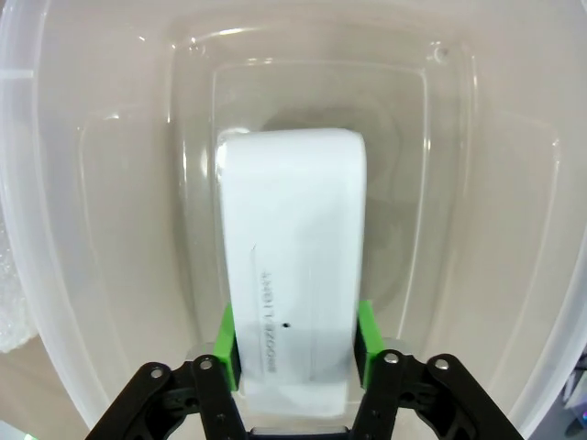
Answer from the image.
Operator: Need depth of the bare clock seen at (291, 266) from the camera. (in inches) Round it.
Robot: 4
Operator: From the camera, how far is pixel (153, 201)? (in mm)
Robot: 186
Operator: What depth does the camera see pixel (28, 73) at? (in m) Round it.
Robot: 0.07
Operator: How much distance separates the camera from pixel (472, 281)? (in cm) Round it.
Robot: 18
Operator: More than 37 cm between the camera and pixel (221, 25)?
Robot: No.
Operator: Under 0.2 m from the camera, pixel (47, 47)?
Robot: Yes.
